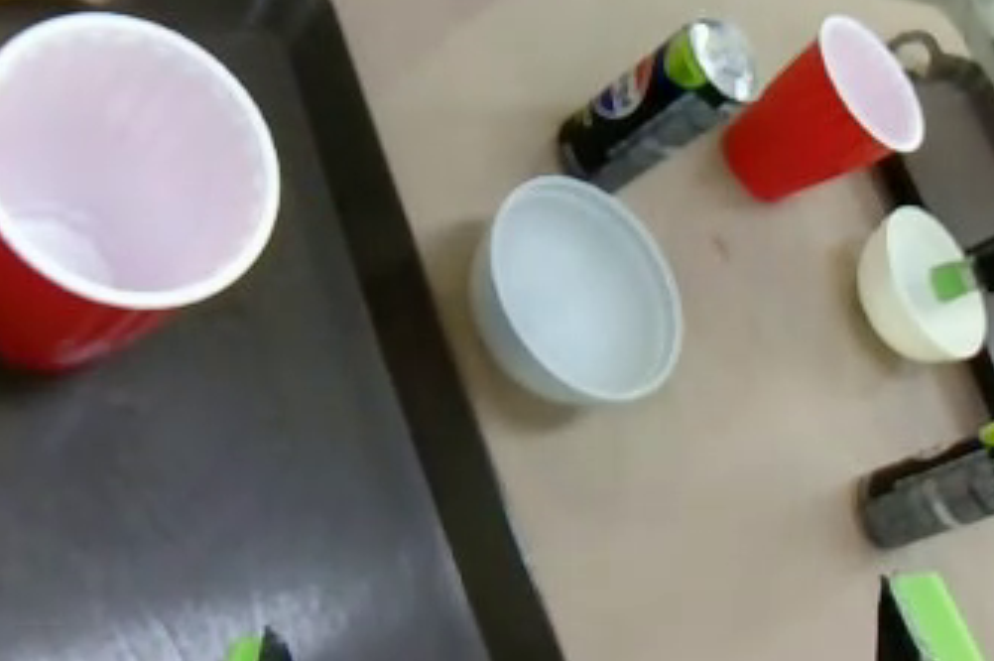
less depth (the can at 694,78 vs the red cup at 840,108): the can
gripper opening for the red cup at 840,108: 82 millimeters
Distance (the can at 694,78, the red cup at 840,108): 153 millimeters
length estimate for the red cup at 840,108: 128 millimeters
